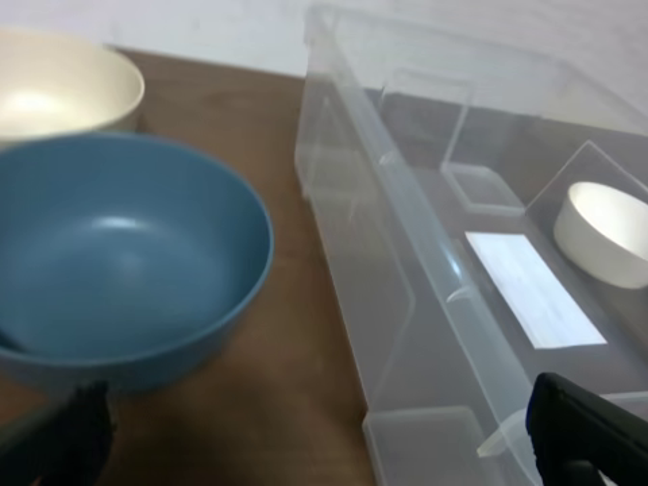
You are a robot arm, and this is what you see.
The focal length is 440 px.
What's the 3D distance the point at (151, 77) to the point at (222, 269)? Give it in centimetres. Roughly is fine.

Best guess: 31 cm.

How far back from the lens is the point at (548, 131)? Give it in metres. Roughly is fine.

Somewhere near 0.43 m.

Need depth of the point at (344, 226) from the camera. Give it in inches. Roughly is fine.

Estimated at 11 in.

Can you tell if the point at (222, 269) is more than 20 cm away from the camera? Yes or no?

Yes.

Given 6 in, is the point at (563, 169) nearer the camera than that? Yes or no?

No.

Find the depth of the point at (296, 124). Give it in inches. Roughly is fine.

Depth: 19 in.

